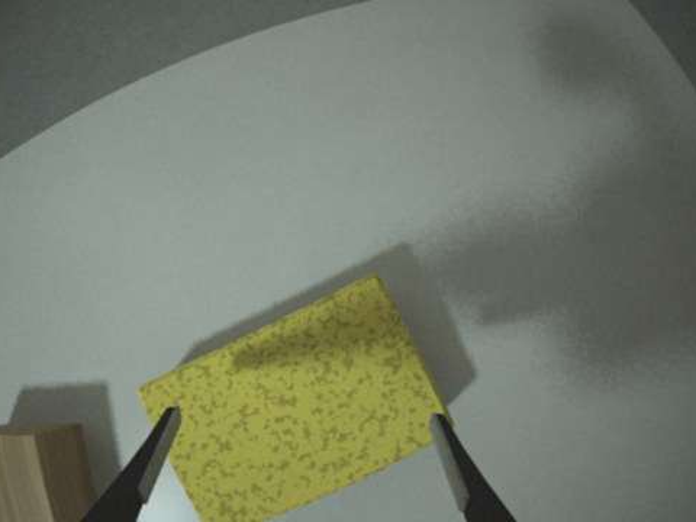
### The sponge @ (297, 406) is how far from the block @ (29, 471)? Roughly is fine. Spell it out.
one hundred fifteen millimetres

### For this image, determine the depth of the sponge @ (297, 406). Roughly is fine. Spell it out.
one hundred twenty-nine millimetres

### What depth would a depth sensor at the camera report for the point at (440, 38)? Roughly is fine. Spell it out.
two hundred one millimetres

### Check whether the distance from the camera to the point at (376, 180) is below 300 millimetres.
yes

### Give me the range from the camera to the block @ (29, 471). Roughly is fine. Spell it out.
one hundred six millimetres

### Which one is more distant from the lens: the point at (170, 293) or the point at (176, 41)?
the point at (176, 41)

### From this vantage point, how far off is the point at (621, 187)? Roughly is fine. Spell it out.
one hundred eighty-eight millimetres

